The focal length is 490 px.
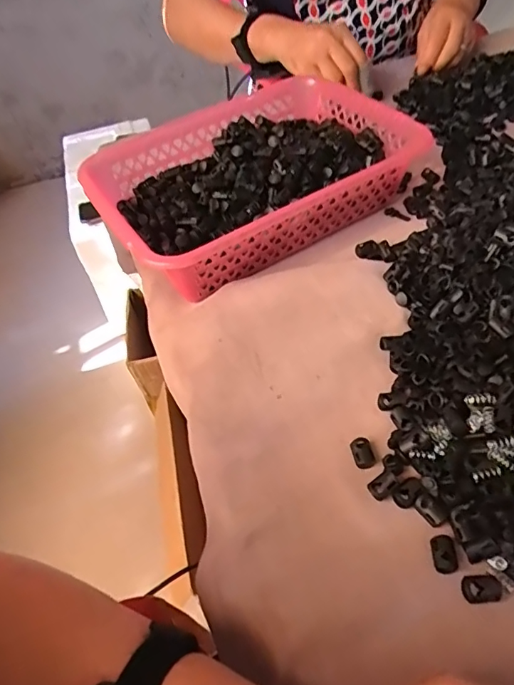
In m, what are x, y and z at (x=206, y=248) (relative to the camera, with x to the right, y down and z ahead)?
(-0.040, -0.074, 0.392)

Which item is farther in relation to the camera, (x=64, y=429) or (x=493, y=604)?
(x=64, y=429)

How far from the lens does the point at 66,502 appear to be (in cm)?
103.8

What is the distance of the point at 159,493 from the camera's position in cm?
86.5

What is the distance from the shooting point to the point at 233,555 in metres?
0.319

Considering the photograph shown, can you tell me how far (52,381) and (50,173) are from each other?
24.65 inches

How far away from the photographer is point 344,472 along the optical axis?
34.0 cm

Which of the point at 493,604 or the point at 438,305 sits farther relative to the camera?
the point at 438,305

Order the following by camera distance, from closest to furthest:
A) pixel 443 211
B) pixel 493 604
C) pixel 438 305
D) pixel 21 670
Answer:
pixel 21 670, pixel 493 604, pixel 438 305, pixel 443 211

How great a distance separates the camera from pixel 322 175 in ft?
1.576

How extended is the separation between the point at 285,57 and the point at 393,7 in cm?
29.6

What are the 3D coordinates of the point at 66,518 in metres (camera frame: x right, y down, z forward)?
(-0.394, 0.363, 1.022)

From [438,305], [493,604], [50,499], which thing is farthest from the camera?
[50,499]

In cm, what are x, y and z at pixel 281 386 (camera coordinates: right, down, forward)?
(1.9, 3.4, 38.8)

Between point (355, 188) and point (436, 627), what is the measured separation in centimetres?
35.1

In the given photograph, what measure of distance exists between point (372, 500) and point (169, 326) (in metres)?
0.229

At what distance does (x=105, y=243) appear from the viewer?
36.91 inches

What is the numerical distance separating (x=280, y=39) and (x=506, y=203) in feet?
1.329

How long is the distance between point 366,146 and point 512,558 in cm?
39.8

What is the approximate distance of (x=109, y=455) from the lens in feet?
3.322

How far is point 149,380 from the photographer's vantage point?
0.843 meters

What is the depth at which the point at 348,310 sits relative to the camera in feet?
1.388

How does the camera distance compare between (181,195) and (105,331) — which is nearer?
(181,195)
